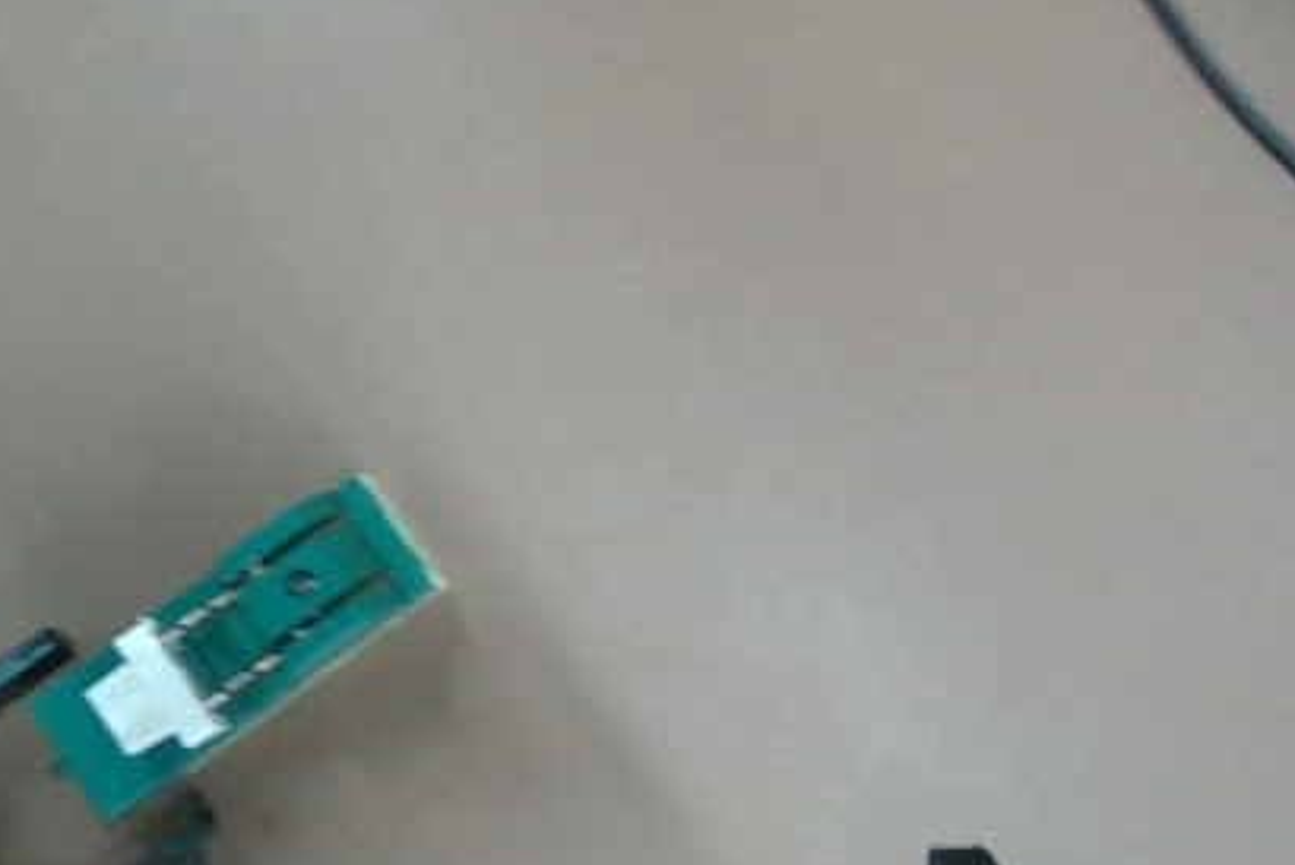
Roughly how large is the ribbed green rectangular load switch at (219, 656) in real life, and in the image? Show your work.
Physical span ≈ 12.2 cm
Edge pixels: (64, 771), (398, 524)
Span in the image = sqrt((398 - 64)^2 + (771 - 524)^2) = 415 px
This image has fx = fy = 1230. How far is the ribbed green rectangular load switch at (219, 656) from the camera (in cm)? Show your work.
Distance = focal length * physical span / span in the image = 1230 * 12.2 / 415 = 36.2 cm
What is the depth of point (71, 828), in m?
0.39
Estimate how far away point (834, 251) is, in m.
0.42
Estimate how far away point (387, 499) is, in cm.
40.3
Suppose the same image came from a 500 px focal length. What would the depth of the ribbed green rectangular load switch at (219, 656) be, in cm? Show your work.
Distance = focal length * physical span / span in the image = 500 * 12.2 / 415 = 14.7 cm
